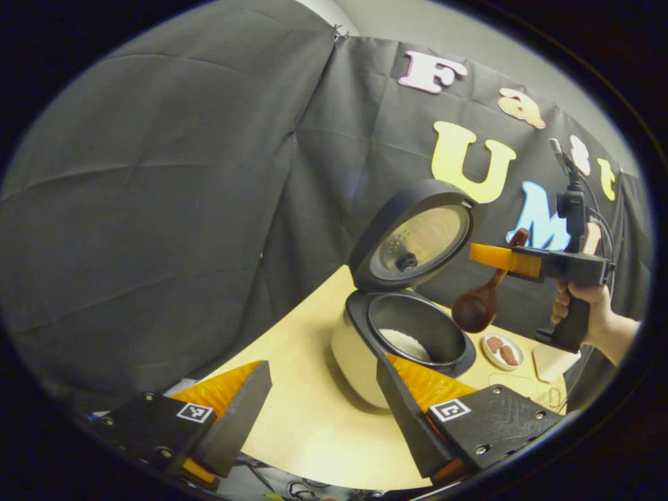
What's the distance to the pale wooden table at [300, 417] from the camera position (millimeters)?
288

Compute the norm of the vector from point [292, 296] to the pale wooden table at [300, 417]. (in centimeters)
90.1

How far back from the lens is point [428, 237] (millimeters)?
429

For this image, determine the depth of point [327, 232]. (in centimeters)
102.5

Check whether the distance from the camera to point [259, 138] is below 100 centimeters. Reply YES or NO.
YES.

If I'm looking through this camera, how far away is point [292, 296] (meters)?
1.170

